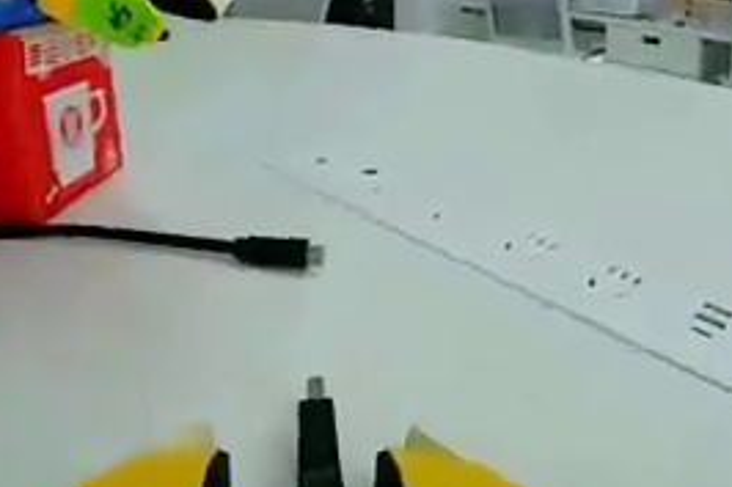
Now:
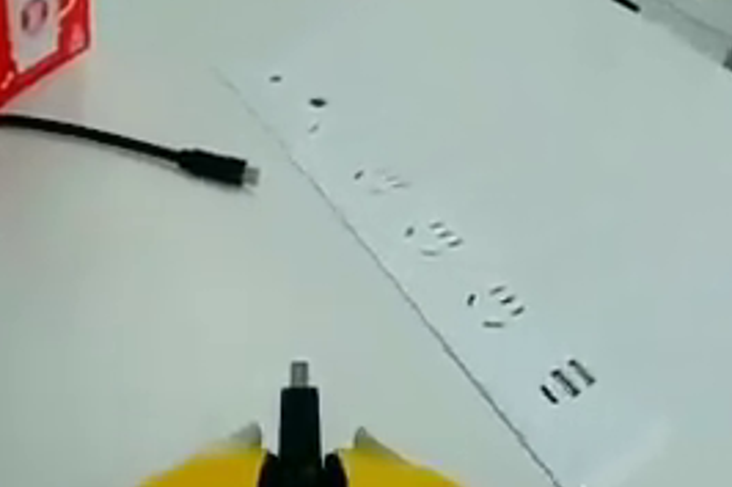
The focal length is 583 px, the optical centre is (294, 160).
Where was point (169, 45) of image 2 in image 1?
[203, 153]
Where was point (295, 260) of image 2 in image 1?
[411, 288]
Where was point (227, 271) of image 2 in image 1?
[348, 310]
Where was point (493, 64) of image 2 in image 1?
[510, 120]
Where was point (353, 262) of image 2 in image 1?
[467, 280]
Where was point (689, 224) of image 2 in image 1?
out of view
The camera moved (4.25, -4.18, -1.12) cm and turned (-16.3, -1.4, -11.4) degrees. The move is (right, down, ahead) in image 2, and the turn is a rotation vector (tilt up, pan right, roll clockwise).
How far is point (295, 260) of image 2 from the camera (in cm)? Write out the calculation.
In image 1: (411, 288)
Lens distortion: small
Without the rotation = (411, 288) rotated by (16.3, 1.4, 11.4) degrees = (412, 143)
Shift in x = 412 - 295 = 117 px
Pixels from centre = 412 - 294 = 118 px
Depth = (focal length * move right - pixels from centre * move ahead) / shift = (583 * 4.25 - 118 * (-1.12)) / 117 = (2477.75 - (-132.16)) / 117 = 2609.91 / 117 = 22.3 cm
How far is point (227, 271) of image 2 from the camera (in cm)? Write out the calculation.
In image 1: (348, 310)
Lens distortion: small
Without the rotation = (348, 310) rotated by (16.3, 1.4, 11.4) degrees = (347, 151)
Shift in x = 347 - 227 = 120 px
Pixels from centre = 347 - 294 = 53 px
Depth = (focal length * move right - pixels from centre * move ahead) / shift = (583 * 4.25 - 53 * (-1.12)) / 120 = (2477.75 - (-59.36)) / 120 = 2537.11 / 120 = 21.1 cm
